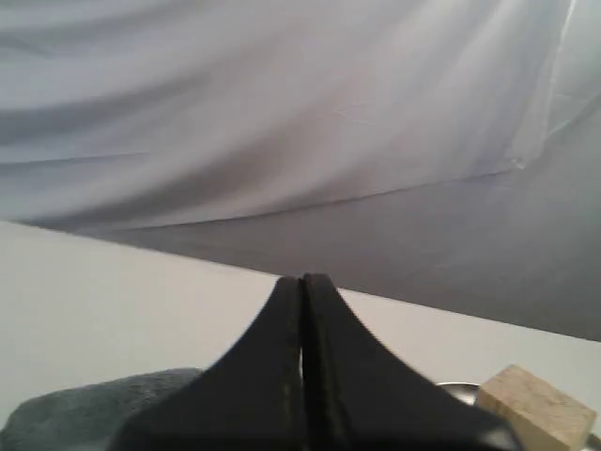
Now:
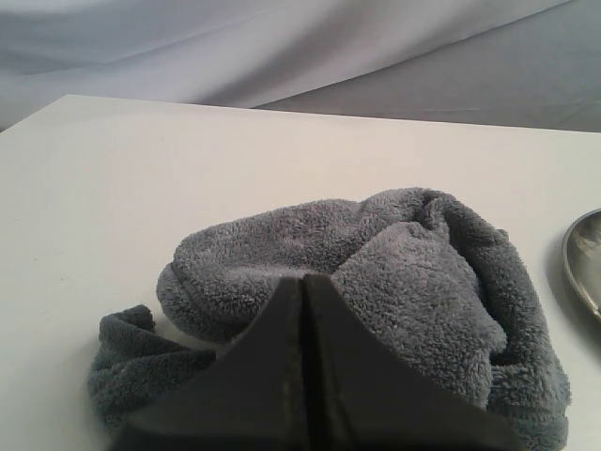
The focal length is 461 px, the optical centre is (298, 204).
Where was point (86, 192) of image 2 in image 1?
out of view
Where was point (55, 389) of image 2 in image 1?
out of view
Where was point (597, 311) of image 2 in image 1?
out of view
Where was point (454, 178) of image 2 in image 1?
hidden
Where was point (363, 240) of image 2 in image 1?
hidden
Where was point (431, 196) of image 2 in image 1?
hidden
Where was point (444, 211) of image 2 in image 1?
hidden
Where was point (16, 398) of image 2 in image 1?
out of view
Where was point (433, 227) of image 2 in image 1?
hidden
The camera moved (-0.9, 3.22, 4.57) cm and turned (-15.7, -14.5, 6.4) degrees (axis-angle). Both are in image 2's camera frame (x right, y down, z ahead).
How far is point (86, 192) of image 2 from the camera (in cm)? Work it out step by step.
In image 1: out of view, so can't triangulate
Depth by eye ≈ 51.0 cm
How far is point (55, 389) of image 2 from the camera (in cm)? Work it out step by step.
In image 1: out of view, so can't triangulate
Depth by eye ≈ 30.6 cm
